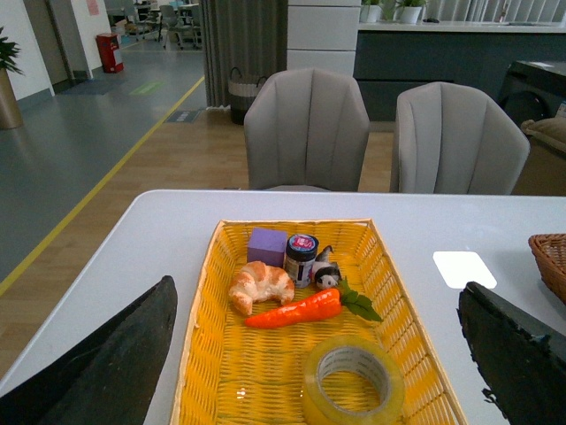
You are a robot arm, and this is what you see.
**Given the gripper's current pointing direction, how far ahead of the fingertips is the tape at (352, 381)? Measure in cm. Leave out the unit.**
20.2

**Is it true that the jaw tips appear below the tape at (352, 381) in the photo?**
no

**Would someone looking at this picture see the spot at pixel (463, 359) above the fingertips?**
no

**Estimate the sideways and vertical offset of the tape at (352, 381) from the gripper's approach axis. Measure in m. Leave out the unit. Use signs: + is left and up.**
-0.079, -0.329

